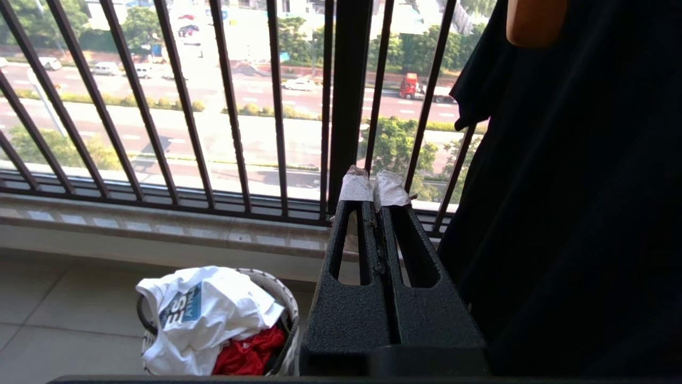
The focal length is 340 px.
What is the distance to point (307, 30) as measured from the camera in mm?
808

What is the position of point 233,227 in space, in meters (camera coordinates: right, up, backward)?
(-0.374, -0.125, -1.191)

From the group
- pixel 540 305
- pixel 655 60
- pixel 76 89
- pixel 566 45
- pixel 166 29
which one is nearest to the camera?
pixel 655 60

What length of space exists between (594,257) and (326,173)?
2.602ft

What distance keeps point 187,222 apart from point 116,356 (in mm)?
481

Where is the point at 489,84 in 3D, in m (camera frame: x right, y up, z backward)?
(0.203, 0.148, -0.486)

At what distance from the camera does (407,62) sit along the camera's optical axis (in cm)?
83.1

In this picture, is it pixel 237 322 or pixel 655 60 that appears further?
pixel 237 322

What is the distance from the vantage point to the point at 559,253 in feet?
1.423

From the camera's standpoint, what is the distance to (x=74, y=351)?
1131 mm

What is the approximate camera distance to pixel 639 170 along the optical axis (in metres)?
0.328

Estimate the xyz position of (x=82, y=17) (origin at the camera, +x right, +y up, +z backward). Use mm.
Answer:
(-616, 408, -823)

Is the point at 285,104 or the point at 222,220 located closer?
the point at 285,104

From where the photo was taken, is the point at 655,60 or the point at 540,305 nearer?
the point at 655,60

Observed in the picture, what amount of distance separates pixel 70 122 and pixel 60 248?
0.554m

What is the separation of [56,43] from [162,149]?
350 millimetres

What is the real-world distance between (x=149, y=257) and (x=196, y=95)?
681 mm

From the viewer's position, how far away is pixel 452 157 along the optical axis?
1.006m

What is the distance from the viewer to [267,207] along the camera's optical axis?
118.5 centimetres

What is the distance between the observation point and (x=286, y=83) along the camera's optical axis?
904mm

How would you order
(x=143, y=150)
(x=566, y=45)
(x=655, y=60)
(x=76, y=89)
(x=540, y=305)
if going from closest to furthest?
(x=655, y=60), (x=566, y=45), (x=540, y=305), (x=76, y=89), (x=143, y=150)

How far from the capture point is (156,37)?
842mm

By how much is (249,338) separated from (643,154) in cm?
81.4
